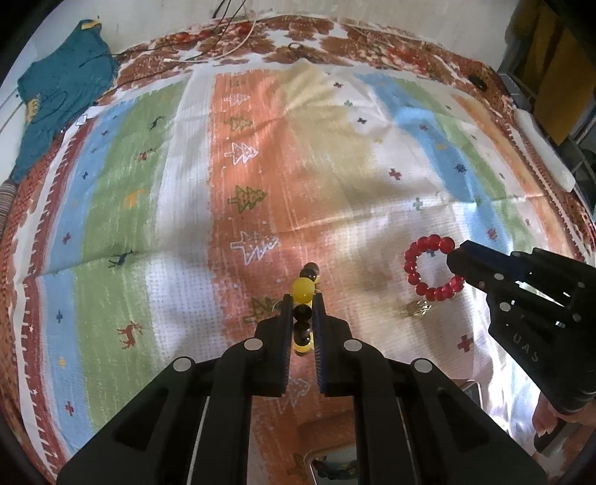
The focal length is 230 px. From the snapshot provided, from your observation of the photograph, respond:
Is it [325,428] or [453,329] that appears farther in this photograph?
[453,329]

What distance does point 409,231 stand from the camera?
239mm

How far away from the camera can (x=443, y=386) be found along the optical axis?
0.169ft

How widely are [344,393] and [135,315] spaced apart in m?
0.198

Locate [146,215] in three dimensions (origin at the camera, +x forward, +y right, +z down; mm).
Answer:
(211, -172, -34)

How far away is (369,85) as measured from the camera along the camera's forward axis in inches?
15.25

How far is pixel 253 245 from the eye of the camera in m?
0.202

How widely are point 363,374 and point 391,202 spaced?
0.703ft

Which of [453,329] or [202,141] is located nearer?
[453,329]

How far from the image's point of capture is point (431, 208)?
0.247 m

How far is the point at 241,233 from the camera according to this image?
212 millimetres

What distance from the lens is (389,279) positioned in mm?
217

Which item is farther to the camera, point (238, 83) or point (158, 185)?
point (238, 83)

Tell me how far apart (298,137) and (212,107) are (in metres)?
0.157

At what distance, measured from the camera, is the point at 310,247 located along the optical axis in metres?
0.212

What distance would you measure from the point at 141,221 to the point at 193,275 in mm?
99

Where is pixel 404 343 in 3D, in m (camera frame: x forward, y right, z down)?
(0.192, 0.099, 0.094)
